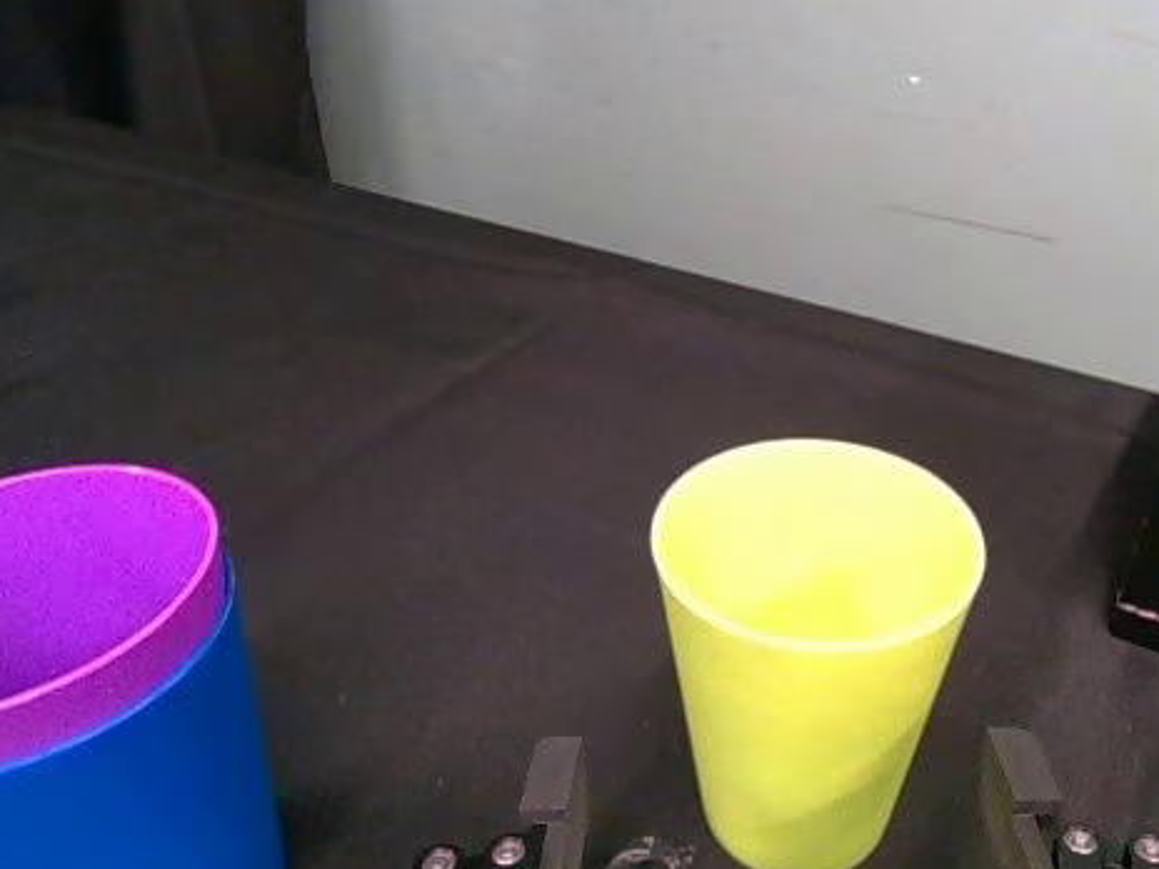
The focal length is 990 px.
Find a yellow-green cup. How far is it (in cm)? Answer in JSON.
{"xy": [813, 675], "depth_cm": 16.7}
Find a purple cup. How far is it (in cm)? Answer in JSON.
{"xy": [51, 590], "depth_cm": 19.1}
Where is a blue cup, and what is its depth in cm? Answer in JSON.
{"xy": [101, 862], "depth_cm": 16.1}
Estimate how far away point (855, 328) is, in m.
0.434
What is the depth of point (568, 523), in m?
0.321
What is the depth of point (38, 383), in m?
0.392
